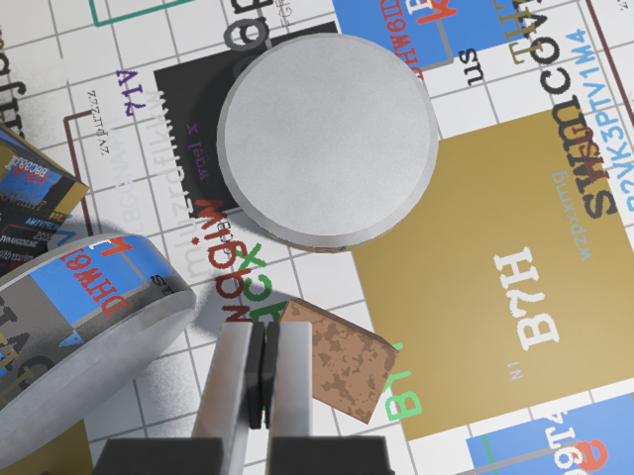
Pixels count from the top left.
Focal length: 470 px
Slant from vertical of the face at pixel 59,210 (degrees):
0
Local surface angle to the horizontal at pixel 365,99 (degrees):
0
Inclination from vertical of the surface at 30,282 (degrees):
65
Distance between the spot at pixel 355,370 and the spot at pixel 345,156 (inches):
3.0
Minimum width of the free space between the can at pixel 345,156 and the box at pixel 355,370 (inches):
0.8
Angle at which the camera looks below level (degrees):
83
